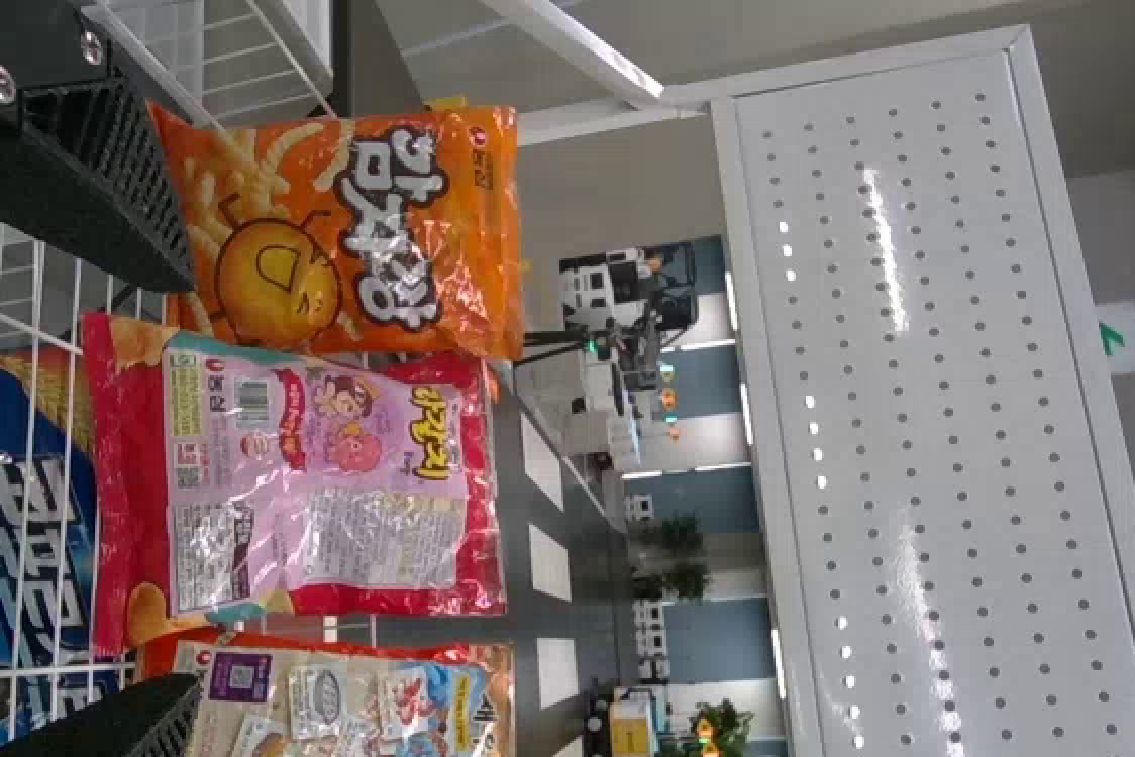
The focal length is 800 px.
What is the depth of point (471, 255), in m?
0.498
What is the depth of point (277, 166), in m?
0.466
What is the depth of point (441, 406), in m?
0.488
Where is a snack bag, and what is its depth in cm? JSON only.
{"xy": [364, 233], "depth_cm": 47.5}
